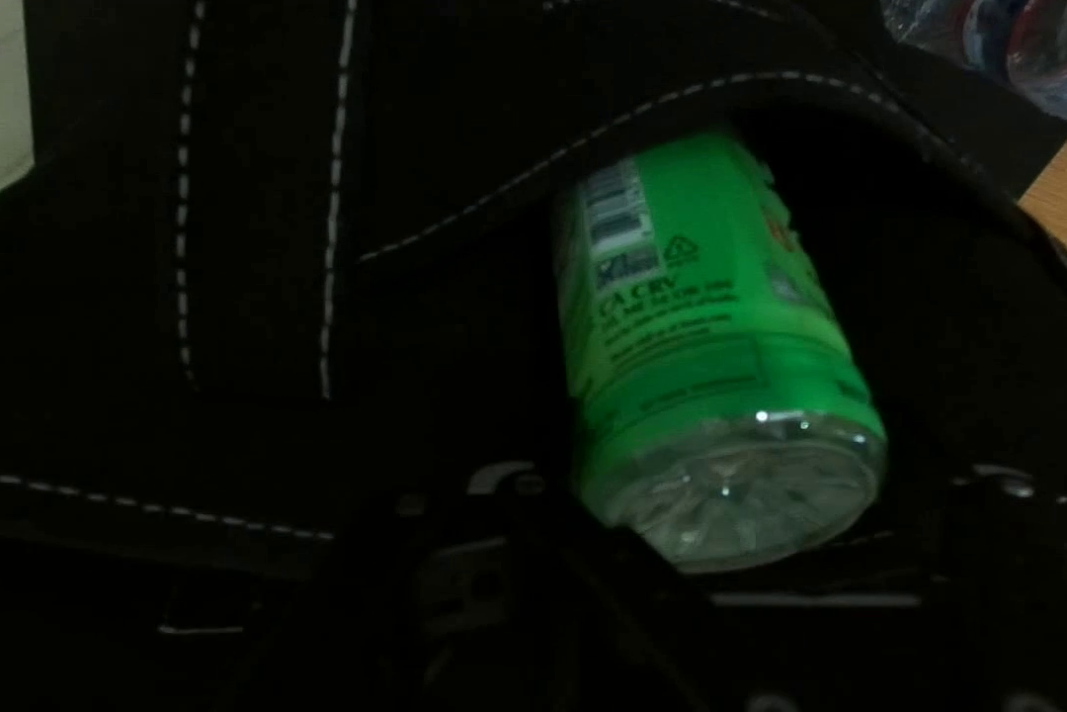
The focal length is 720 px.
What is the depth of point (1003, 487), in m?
0.120
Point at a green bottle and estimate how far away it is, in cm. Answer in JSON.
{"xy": [725, 357], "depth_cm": 14.1}
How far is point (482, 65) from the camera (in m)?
0.222
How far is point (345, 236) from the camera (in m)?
0.151
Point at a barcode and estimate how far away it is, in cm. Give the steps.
Position in the image: (615, 207)
Edge pixels: (584, 213), (643, 199)
Size in the image = √((643 - 584)² + (213 - 199)²) = 61 px
Actual size ≈ 1.5 cm
Depth = focal length × actual size / size in the image = 720 × 1.5 / 61 = 17.7 cm
